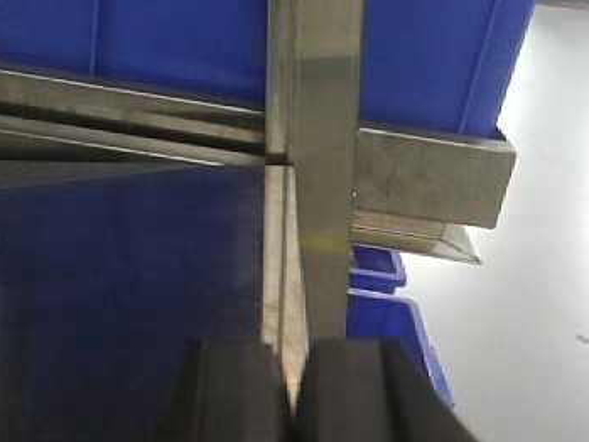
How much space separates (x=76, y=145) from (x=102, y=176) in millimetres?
41

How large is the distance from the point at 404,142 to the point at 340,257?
12.0 centimetres

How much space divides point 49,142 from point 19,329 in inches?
9.01

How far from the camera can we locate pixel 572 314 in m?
1.92

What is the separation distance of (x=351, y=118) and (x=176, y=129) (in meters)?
0.15

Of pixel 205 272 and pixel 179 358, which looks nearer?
pixel 179 358

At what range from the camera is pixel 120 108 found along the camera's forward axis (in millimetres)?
617

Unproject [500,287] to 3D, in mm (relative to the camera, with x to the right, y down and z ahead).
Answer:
(496, 160, 2032)

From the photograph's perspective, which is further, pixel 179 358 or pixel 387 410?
pixel 179 358

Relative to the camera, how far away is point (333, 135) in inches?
20.91

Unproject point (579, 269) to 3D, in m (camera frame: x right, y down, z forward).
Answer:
(0.713, 0.119, 2.111)

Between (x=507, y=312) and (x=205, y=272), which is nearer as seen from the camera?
(x=205, y=272)

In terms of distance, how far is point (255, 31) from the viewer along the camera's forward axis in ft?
2.05

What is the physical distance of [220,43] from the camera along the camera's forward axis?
0.62 meters

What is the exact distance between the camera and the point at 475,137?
0.67 m

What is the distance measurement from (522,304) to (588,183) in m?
0.82

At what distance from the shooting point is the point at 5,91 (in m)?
0.62

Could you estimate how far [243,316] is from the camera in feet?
1.36

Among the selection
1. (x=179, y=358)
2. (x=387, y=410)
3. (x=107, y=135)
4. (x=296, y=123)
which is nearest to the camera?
(x=387, y=410)

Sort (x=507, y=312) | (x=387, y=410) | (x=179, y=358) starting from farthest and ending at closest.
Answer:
(x=507, y=312) > (x=179, y=358) > (x=387, y=410)

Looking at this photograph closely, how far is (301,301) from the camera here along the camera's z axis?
0.43 meters

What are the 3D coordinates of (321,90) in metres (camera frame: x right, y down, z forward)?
(0.017, -0.082, 0.517)

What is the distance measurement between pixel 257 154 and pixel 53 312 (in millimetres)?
243
